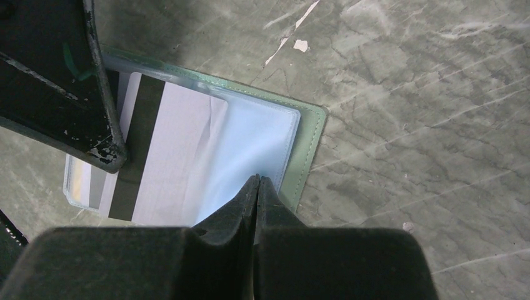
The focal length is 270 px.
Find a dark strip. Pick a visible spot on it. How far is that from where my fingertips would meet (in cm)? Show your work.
Where the fingertips would meet: pixel (259, 183), depth ~ 14.9 cm
Dark strip: pixel (151, 85), depth ~ 15.3 cm
Forward = object depth - fingertip depth = 15.3 - 14.9 = 0.4 cm
Right of the fingertips ~ -6.1 cm
Down from the fingertips ~ -5.4 cm
Total distance = sqrt(forward**2 + right**2 + down**2) = sqrt(0.4**2 + (-6.1)**2 + (-5.4)**2) = 8.2 cm
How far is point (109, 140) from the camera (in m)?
0.141
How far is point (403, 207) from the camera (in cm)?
14.2
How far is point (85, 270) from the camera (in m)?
0.030
